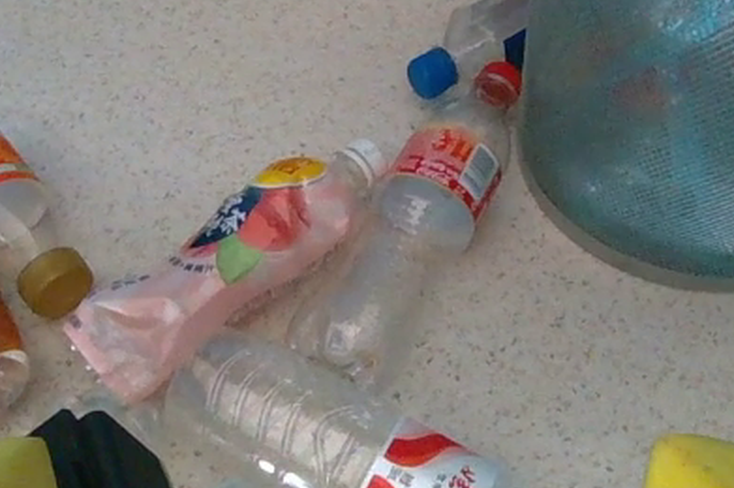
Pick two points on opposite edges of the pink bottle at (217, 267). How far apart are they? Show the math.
Real size ≈ 20.4 cm
Edges: (93, 366), (374, 144)
Size in the image = √((374 - 93)² + (366 - 144)²) = 358 px
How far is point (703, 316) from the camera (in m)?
0.419
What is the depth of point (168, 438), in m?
0.397
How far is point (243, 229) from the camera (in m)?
0.395
